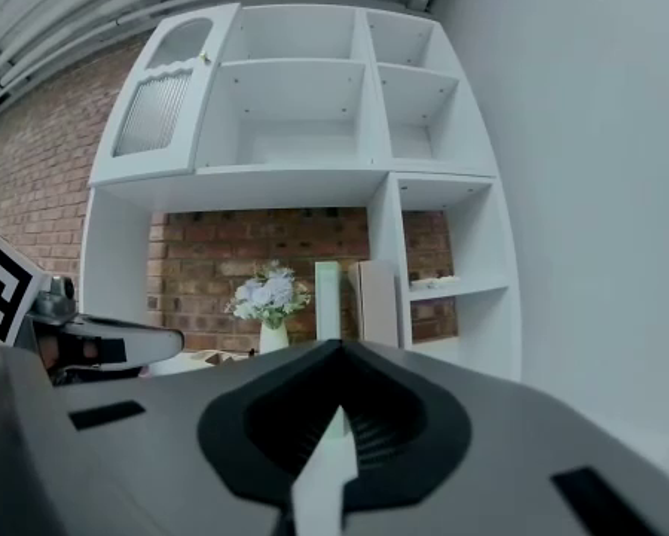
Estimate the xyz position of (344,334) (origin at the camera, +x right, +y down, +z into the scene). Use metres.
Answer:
(0.029, 0.205, 0.694)

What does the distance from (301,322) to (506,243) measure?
59.5 centimetres

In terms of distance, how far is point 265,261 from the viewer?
2.265ft

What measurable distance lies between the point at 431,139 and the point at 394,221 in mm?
485

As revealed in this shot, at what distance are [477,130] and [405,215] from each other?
35.3 centimetres

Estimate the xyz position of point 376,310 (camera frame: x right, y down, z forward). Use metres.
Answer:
(0.071, 0.073, 0.378)

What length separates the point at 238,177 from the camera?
419 mm

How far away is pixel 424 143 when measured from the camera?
26.88 inches

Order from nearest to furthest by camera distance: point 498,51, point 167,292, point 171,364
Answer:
point 498,51, point 171,364, point 167,292

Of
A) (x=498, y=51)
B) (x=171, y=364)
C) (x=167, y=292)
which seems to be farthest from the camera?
(x=167, y=292)

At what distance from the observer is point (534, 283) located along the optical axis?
38.3 cm

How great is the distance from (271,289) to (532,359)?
593 mm

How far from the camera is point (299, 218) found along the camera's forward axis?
0.704m

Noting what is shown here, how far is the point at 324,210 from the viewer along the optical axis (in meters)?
0.710

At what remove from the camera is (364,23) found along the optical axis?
0.440m

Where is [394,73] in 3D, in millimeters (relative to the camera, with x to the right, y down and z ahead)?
(163, -514, 453)

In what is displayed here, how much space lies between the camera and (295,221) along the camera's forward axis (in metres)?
0.702

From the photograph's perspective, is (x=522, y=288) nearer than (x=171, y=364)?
Yes

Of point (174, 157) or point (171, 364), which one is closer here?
point (174, 157)

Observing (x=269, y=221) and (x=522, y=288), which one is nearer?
(x=522, y=288)

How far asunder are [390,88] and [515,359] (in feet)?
2.551

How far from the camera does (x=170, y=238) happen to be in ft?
2.190

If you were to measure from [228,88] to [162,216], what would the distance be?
0.487 m
